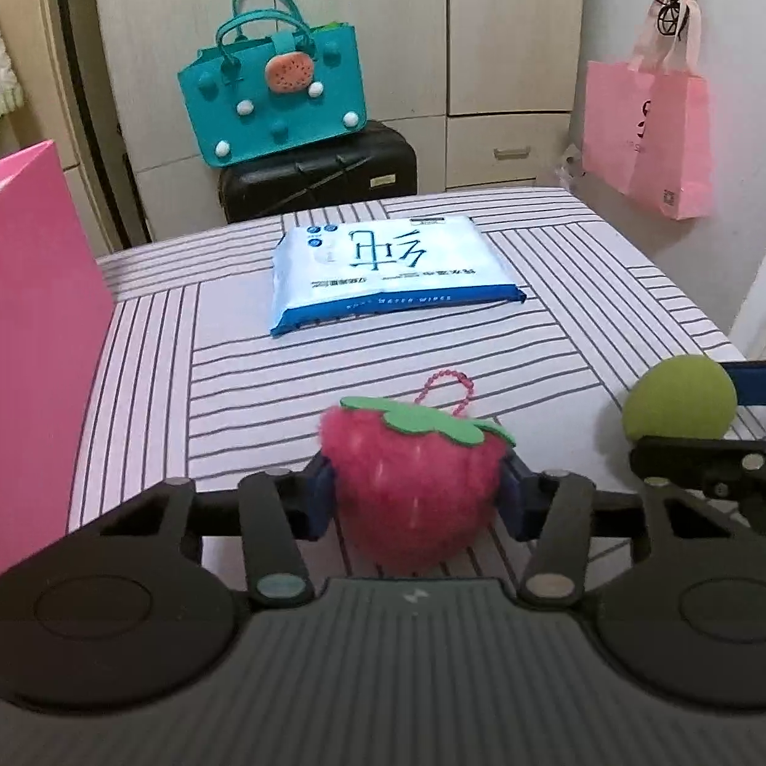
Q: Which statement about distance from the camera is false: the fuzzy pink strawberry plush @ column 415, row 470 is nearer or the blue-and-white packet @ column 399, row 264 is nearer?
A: the blue-and-white packet is nearer
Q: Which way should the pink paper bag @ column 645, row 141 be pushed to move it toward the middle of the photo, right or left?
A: left
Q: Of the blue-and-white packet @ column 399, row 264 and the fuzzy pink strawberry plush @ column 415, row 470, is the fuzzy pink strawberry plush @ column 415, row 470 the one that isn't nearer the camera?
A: no
